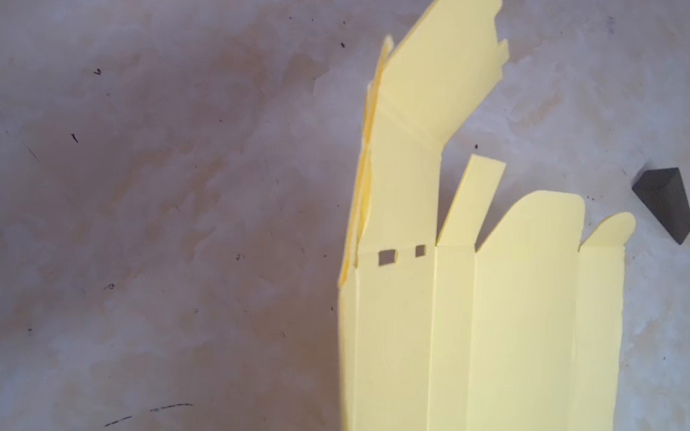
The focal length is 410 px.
The point at <28, 85> is at a depth of 27.4 centimetres.
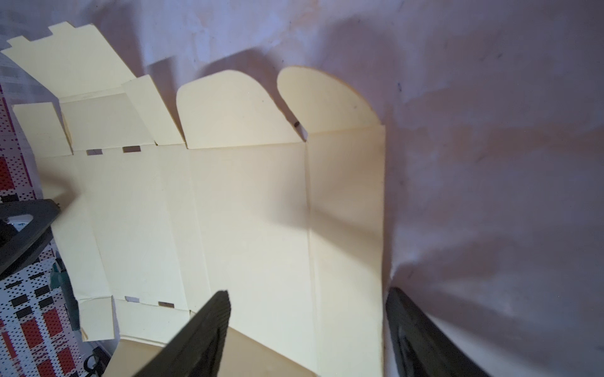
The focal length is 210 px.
The point at <356, 302> is at a depth of 10.8 centimetres.
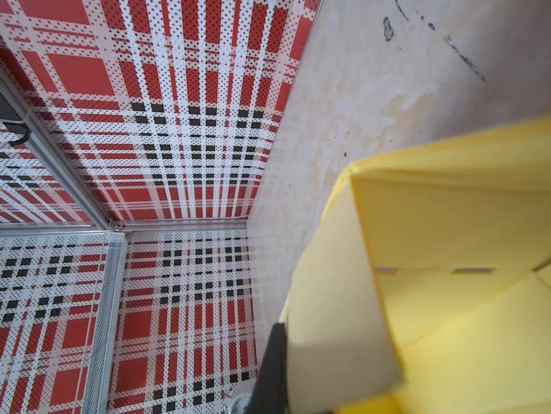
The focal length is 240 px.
The point at <42, 96> is at a depth of 42.2 centimetres.
